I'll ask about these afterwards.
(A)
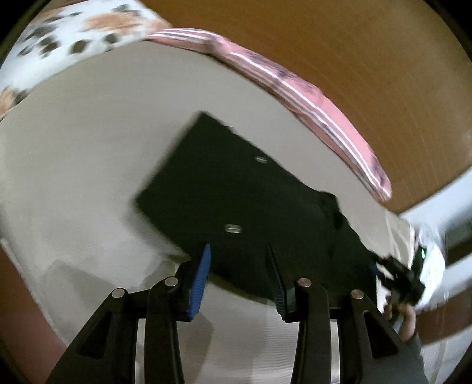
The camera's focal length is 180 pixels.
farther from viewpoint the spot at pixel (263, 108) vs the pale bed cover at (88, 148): The spot at pixel (263, 108)
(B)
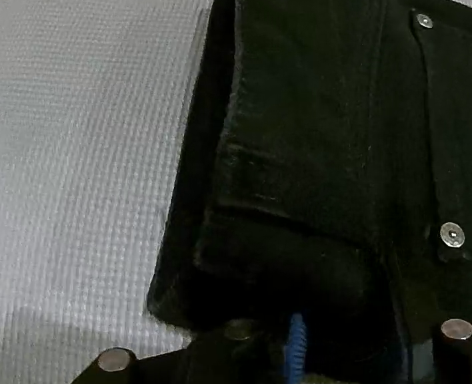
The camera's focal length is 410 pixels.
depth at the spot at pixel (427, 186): 13.8 cm
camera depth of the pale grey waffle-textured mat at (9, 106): 16.6 cm
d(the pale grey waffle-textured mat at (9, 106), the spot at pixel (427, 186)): 18.1 cm
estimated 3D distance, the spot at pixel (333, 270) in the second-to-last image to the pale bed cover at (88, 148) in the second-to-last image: 43.1 cm
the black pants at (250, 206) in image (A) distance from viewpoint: 20.9 cm
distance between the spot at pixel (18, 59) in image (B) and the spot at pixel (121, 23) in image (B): 5.6 cm
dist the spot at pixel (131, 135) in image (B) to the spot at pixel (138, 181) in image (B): 2.1 cm
